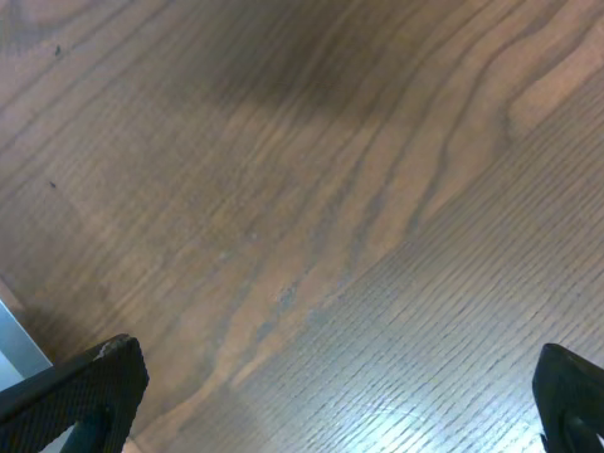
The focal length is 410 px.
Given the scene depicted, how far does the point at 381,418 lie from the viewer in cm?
23.7

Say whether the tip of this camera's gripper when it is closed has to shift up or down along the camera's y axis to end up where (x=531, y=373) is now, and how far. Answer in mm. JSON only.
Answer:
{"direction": "down", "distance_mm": 48}

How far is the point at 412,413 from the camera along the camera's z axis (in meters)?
0.234

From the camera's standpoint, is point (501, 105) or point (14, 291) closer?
point (501, 105)

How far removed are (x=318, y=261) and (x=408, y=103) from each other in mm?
105

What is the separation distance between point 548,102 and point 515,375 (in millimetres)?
153

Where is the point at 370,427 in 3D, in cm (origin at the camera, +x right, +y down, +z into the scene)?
(4.1, 11.9, 23.9)

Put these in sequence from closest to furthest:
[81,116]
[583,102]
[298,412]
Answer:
1. [583,102]
2. [298,412]
3. [81,116]

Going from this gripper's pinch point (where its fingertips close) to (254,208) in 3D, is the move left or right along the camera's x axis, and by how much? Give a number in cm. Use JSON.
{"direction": "left", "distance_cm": 3.5}

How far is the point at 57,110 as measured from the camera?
278 mm

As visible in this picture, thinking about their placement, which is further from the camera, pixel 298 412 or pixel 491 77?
pixel 298 412

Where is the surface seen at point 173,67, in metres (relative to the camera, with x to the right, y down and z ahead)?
(-0.080, -0.099, 0.260)

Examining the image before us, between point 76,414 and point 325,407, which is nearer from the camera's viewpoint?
point 76,414

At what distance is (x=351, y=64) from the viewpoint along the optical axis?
23.6 cm

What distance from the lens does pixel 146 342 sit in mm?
268

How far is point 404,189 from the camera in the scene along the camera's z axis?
23.1 cm

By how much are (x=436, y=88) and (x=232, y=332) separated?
0.620ft

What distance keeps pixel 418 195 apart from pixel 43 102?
0.819 feet

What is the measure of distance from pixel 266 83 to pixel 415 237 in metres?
0.128

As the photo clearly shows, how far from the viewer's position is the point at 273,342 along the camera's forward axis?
0.250 metres

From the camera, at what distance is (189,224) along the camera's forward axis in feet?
0.852

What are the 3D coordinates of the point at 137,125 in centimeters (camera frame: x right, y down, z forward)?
(-10.3, -6.4, 26.6)

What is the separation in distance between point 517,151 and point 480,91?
4.0 centimetres

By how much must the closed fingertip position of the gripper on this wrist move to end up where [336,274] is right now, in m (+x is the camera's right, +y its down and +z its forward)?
(0.014, -0.006, 0.146)

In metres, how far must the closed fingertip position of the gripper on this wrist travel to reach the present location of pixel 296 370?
0.162

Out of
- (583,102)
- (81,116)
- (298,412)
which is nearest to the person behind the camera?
(583,102)

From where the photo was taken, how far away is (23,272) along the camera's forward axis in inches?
11.27
